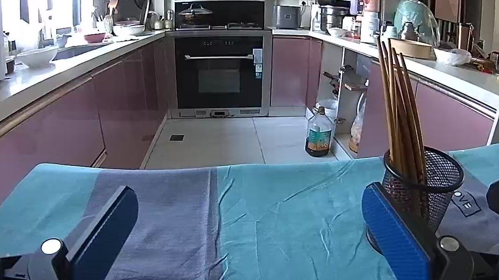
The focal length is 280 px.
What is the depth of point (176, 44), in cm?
228.4
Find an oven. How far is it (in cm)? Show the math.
Position in the image: (222, 68)
Edge pixels: (176, 74), (270, 72)
Apparent size = sqrt((270 - 176)**2 + (74 - 72)**2) = 94 px
Physical size ~ 83.5 cm
Distance = focal length * physical size / apparent size = 280 * 83.5 / 94 = 248.7 cm
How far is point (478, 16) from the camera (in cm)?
302.4
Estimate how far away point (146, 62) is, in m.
1.677
